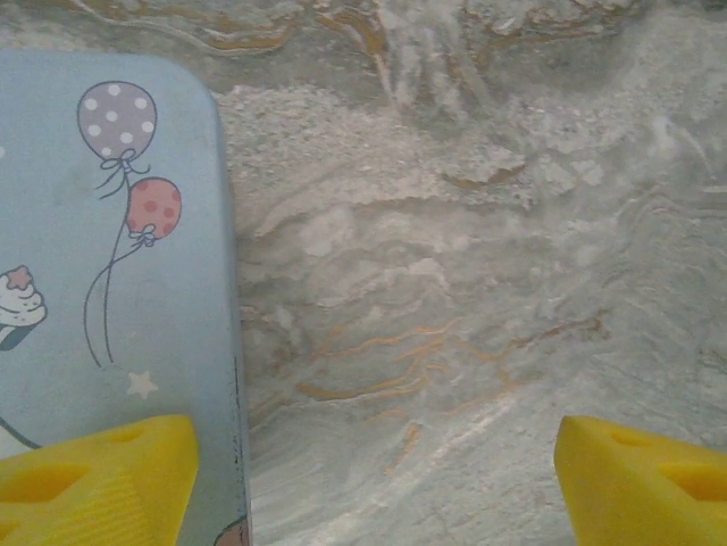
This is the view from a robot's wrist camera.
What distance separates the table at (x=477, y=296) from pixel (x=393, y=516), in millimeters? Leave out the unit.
97
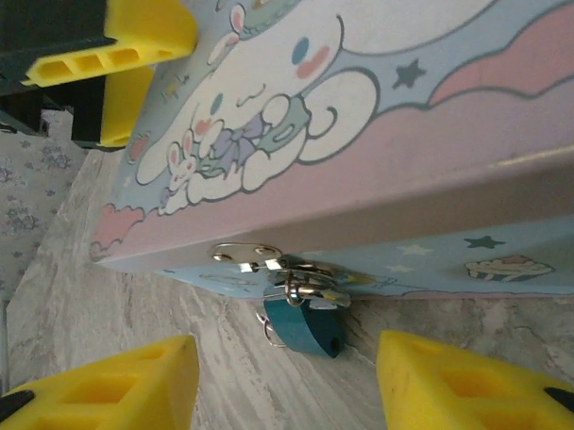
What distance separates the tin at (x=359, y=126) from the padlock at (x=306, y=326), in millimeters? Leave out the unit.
74
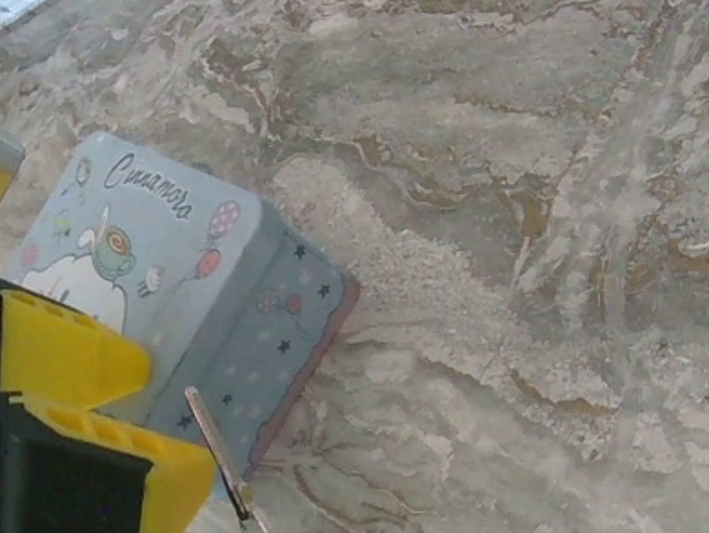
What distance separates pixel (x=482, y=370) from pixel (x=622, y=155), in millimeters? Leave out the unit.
98
